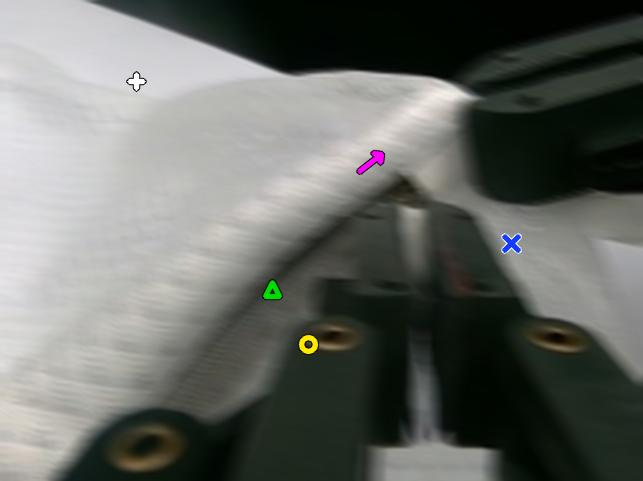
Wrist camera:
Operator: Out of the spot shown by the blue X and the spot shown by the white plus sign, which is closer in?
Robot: The spot shown by the blue X
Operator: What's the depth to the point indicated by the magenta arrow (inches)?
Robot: Approximately 3.9 inches
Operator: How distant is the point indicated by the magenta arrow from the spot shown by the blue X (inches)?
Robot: Approximately 1.3 inches
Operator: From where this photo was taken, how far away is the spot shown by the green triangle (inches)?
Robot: Approximately 4.2 inches
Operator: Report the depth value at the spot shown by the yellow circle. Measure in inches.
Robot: Approximately 2.6 inches
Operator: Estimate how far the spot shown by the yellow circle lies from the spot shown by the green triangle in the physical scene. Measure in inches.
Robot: Approximately 1.6 inches
